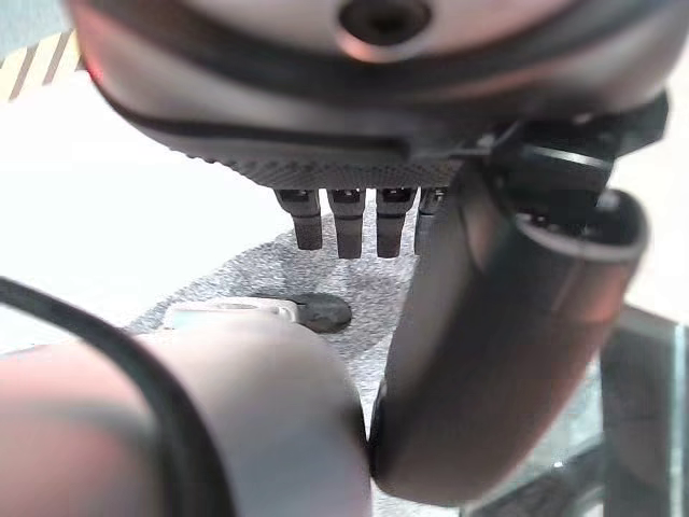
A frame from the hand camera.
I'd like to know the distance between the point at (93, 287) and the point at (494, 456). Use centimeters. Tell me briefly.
distance from the point at (93, 287) to the point at (494, 456) is roughly 69.7 centimeters
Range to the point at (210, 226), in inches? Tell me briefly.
Seen from the camera, the point at (210, 226) lies at a depth of 23.4 inches.
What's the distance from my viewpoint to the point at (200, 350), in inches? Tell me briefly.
The point at (200, 350) has a depth from the camera of 3.0 inches.
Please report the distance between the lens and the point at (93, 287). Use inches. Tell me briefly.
The depth of the point at (93, 287) is 22.3 inches.
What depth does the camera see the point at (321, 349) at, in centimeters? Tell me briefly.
Measured from the camera, the point at (321, 349) is 10.6 centimeters away.
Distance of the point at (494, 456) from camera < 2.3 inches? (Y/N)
N
